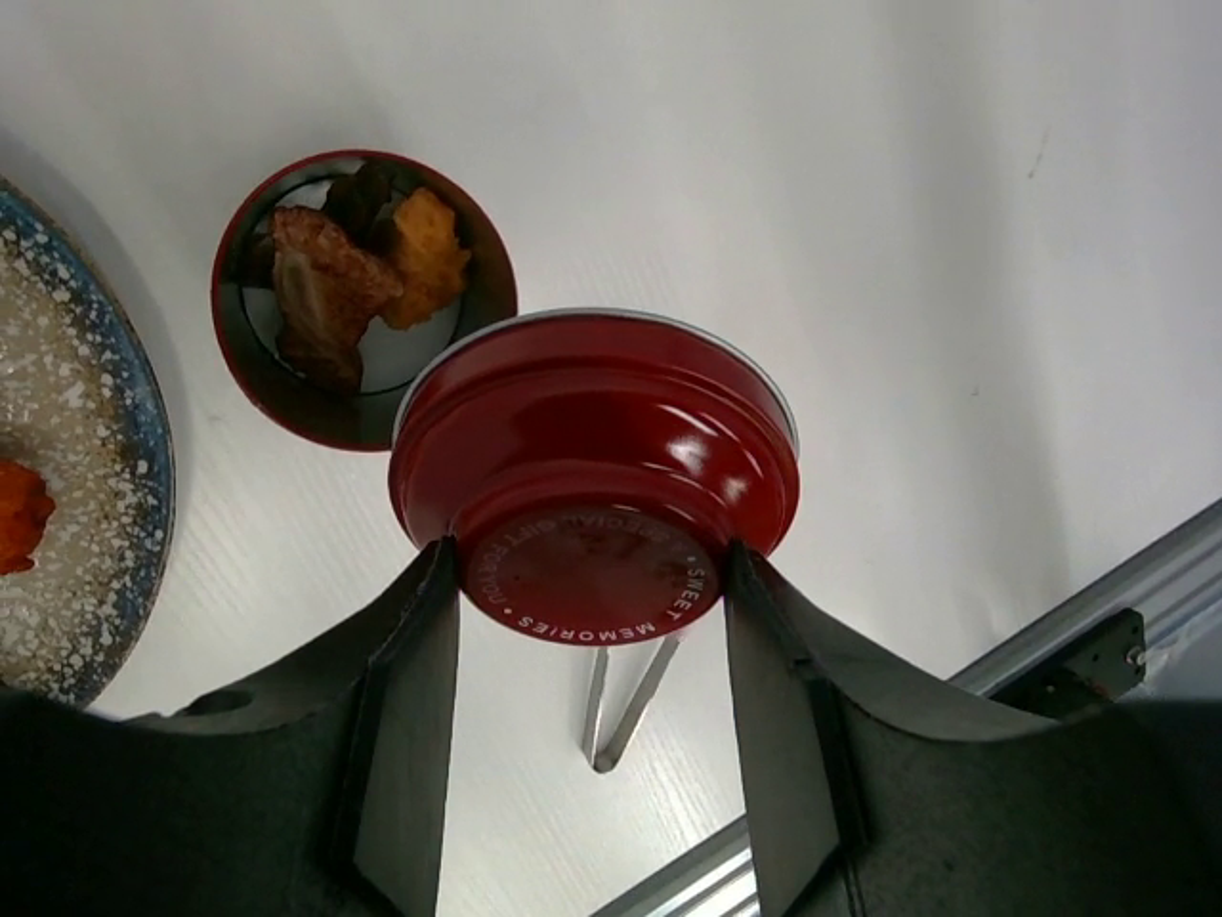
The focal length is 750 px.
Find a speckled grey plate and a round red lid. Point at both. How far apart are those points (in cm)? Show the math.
Speckled grey plate: at (83, 411), depth: about 26.7 cm
Round red lid: at (596, 449), depth: about 12.7 cm
Offset in the image plane: about 19.0 cm
Depth offset = 26.7 - 12.7 = 14.0 cm
Straight-line distance = sqrt(offset in the image plane^2 + depth offset^2) = sqrt(19.0^2 + 14.0^2) = 23.6 cm
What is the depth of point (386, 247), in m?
0.246
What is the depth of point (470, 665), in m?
0.363
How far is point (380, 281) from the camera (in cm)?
24.9
